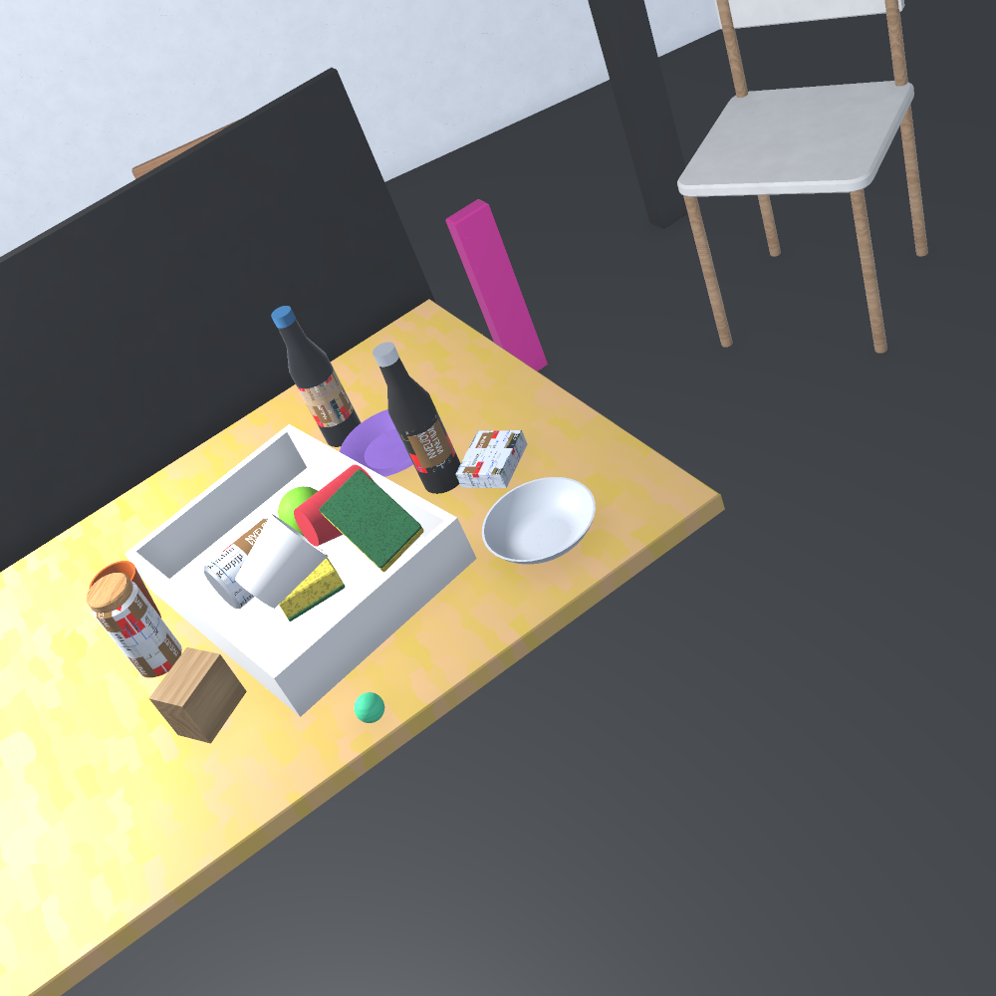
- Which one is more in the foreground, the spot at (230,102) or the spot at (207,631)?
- The spot at (207,631).
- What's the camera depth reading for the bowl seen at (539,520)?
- 1.64 m.
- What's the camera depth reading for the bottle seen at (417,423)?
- 1.67 m.
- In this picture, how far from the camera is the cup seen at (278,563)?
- 1.58 m.
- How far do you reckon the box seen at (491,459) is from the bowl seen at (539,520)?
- 0.13 m.
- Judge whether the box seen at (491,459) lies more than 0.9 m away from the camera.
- Yes.
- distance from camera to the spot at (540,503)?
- 1.65 m.
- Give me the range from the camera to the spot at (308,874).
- 2.36 m.
